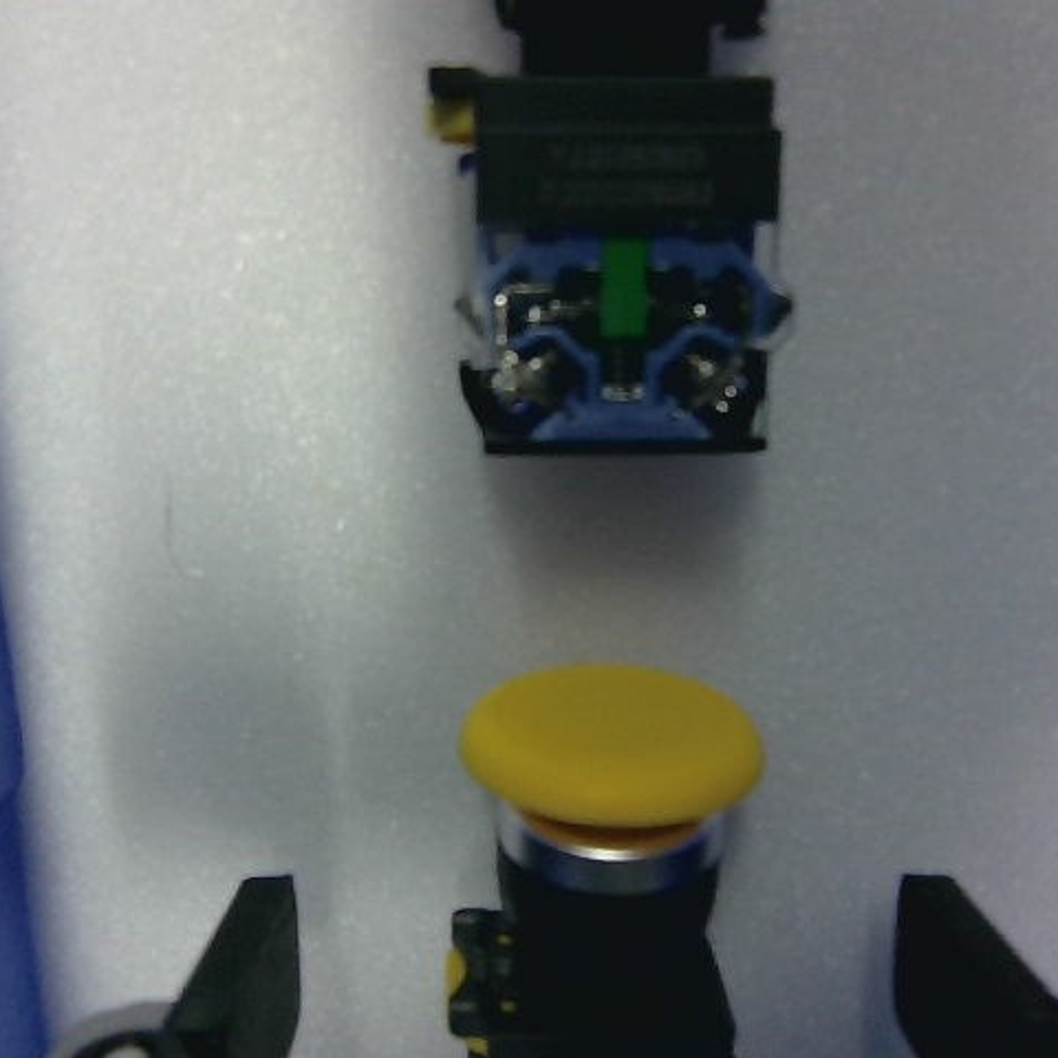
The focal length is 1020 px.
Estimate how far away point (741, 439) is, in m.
0.12
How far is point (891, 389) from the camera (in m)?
0.14
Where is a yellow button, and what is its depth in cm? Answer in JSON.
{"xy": [589, 743], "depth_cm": 13.1}
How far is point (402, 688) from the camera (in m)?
0.15
